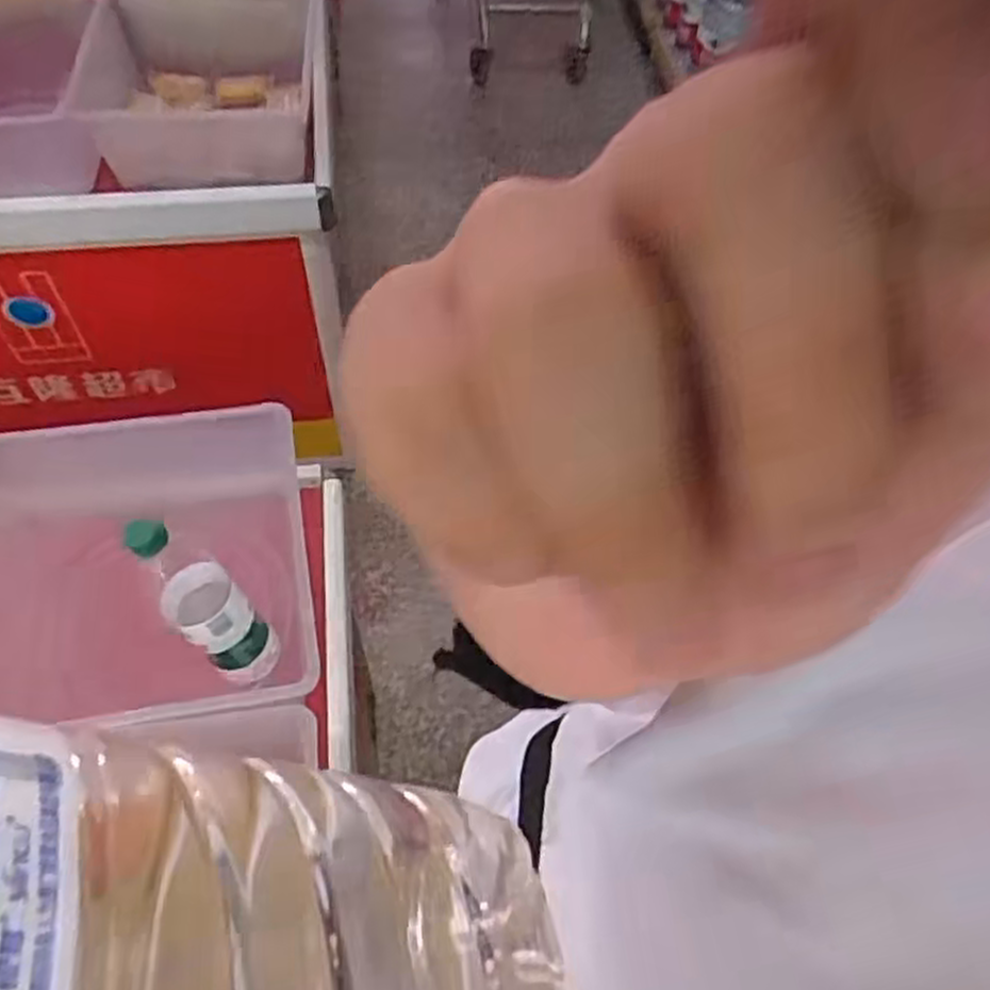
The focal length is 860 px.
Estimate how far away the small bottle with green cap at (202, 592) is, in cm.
76.2
